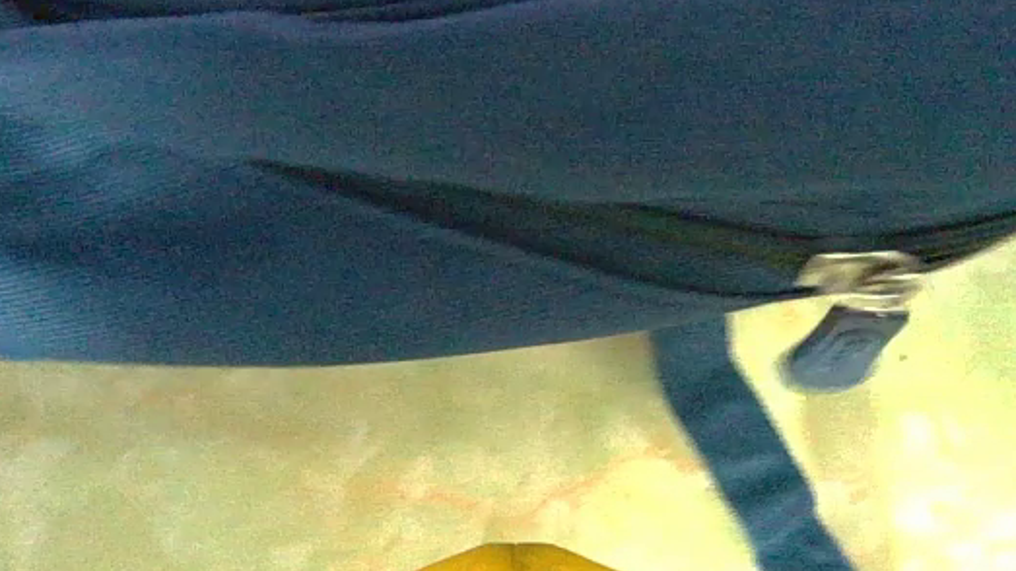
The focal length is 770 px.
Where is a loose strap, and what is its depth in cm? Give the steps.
Position in the image: (760, 492)
Edges: (731, 511), (800, 472)
Size in the image = √((800 − 731)² + (511 − 472)²) = 79 px
Actual size ≈ 2.5 cm
Distance from the camera = focal length × actual size ÷ size in the image = 770 × 2.5 ÷ 79 = 24.4 cm
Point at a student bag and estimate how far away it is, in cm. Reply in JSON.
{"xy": [469, 123], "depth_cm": 8.4}
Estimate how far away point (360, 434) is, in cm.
21.0
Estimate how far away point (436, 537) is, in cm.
20.7
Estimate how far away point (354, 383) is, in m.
0.21
